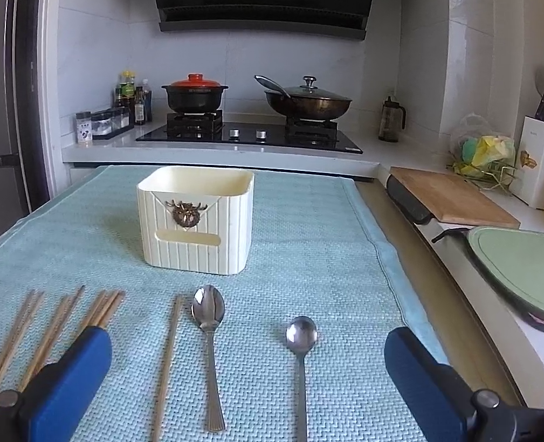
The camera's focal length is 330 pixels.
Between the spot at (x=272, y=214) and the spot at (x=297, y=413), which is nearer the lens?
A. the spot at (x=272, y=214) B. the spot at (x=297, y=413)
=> B
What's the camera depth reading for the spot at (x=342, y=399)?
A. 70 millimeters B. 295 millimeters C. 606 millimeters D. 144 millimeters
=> B
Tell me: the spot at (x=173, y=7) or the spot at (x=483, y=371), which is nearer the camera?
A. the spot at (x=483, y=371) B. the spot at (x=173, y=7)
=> A
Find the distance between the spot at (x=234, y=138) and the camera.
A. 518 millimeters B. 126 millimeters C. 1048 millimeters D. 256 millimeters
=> C
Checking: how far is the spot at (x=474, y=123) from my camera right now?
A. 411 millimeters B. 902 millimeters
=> B
